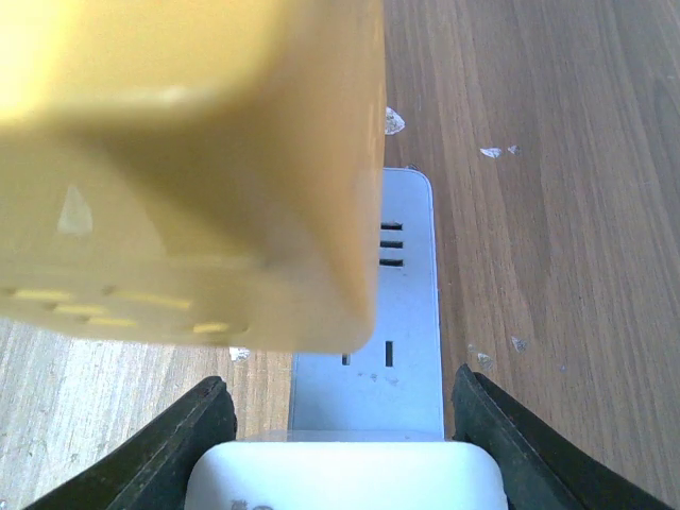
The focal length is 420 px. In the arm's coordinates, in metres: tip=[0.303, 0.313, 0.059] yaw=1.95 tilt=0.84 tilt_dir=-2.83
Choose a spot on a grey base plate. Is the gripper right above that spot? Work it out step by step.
Grey base plate: at (384, 387)
Going straight down, the gripper lands at: (337, 403)
Error right in the picture ≈ 0.012 m
Error up in the picture ≈ 0.004 m
Picture right, in the arm's axes = (cos(yaw), sin(yaw)) = (cos(1.95), sin(1.95)) = (-0.370, 0.929)
Picture up, in the arm's axes = (-sin(yaw), cos(yaw)) = (-0.929, -0.370)
Move = error right × picture right + error up × picture up = 0.012 × (-0.370, 0.929) + 0.004 × (-0.929, -0.370) = (-0.008, 0.010) m
Target = tip + move = (0.303, 0.313) + (-0.008, 0.010) = (0.295, 0.323) m
Distance to move = √((-0.008)² + 0.010²) = 0.013 m
Lined up (within 0.02 m)? 0.013 < 0.02, so yes
